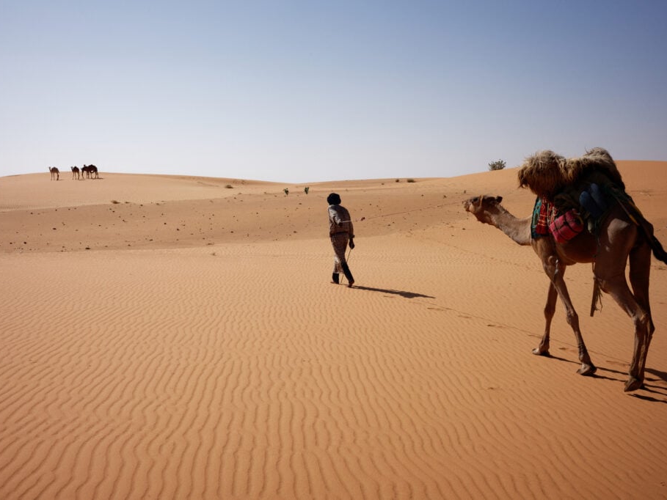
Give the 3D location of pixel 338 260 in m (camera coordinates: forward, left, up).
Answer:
(13.06, -0.14, -0.28)

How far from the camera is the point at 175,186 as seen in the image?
190ft

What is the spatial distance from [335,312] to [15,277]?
30.9 feet

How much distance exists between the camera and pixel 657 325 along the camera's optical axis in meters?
9.89

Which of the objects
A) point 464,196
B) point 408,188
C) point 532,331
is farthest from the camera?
point 408,188

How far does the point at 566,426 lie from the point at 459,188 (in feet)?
115

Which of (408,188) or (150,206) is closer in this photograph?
(150,206)

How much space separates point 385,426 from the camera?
5341mm

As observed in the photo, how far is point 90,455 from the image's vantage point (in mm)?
4711

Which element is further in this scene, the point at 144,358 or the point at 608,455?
the point at 144,358

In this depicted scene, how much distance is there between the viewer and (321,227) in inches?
1099

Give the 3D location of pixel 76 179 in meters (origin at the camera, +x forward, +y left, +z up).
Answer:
(61.01, 31.09, 8.49)

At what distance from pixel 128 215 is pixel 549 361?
29.9m

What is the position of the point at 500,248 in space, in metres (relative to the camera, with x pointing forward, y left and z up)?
(21.53, -7.28, 0.08)

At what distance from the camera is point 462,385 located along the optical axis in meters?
6.48

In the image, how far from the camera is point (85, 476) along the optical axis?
14.4 feet

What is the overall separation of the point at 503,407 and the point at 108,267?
13851mm

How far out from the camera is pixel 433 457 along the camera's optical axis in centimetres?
472

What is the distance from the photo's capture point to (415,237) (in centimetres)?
2452

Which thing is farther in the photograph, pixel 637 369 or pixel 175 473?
pixel 637 369

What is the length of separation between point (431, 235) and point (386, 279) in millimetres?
10916

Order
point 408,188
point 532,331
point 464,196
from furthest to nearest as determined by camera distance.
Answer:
point 408,188 > point 464,196 > point 532,331

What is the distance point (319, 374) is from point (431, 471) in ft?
8.70
